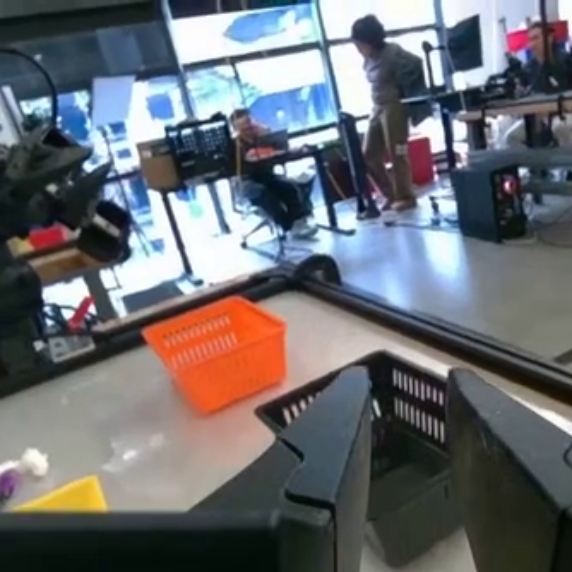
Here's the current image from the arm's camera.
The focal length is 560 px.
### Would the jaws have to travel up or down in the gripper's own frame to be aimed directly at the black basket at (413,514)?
down

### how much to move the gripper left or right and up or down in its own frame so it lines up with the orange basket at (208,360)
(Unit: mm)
154 left; 166 down

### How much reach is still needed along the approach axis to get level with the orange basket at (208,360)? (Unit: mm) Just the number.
358

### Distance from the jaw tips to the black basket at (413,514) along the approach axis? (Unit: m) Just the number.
0.134

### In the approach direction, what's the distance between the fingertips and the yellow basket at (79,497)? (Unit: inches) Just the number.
7.1

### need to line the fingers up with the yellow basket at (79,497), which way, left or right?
left

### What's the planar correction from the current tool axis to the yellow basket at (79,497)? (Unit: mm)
186 left; 172 down

